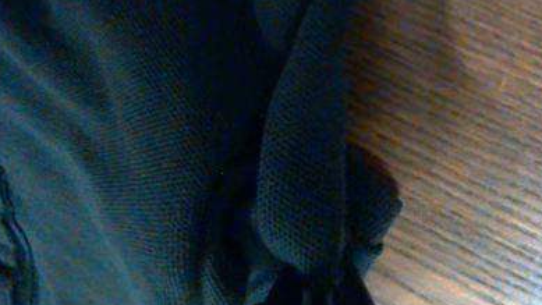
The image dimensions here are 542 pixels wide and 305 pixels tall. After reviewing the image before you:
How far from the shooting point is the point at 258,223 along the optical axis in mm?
90

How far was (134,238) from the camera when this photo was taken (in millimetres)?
108

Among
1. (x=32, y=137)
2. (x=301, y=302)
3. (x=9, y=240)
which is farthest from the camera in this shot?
(x=9, y=240)

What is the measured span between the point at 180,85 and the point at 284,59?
22mm

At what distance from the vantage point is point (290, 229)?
8.6 cm

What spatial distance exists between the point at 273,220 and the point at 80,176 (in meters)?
0.057

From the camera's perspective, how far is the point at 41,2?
111mm

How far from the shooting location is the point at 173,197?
0.099 meters

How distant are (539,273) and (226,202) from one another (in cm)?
6.6

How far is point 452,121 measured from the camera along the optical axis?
0.284 feet

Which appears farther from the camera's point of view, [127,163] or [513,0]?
[127,163]

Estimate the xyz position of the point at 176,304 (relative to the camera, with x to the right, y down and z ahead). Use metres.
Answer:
(-0.021, 0.034, 0.107)

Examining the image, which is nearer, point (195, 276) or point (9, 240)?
point (195, 276)

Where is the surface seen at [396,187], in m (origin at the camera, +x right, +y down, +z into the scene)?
(0.027, 0.008, 0.097)

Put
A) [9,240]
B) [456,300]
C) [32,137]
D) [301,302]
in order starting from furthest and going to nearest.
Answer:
1. [9,240]
2. [32,137]
3. [456,300]
4. [301,302]

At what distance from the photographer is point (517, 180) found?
3.31 inches

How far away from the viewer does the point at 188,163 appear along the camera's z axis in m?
0.097

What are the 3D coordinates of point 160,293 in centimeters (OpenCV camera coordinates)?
(-2.4, 3.1, 10.8)

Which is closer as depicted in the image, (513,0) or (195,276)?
(513,0)

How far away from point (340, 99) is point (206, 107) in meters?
0.028

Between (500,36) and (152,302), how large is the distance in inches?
3.74

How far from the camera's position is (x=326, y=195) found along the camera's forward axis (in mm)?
86

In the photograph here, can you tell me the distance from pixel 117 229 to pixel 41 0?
5.7cm
